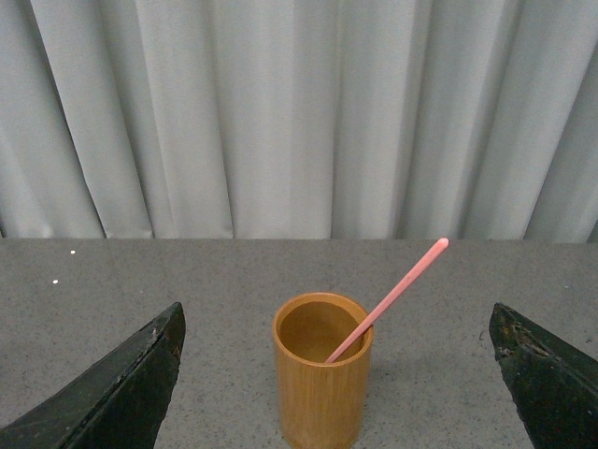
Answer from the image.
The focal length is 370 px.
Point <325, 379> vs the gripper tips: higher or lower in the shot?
Point <325, 379> is lower in the shot.
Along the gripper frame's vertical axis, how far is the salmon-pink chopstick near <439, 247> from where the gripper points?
You'd move 45 millimeters down.
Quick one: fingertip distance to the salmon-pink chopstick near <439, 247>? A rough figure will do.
Estimated at 132 millimeters.
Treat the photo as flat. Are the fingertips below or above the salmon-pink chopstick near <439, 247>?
In the photo, the fingertips are below the salmon-pink chopstick near <439, 247>.
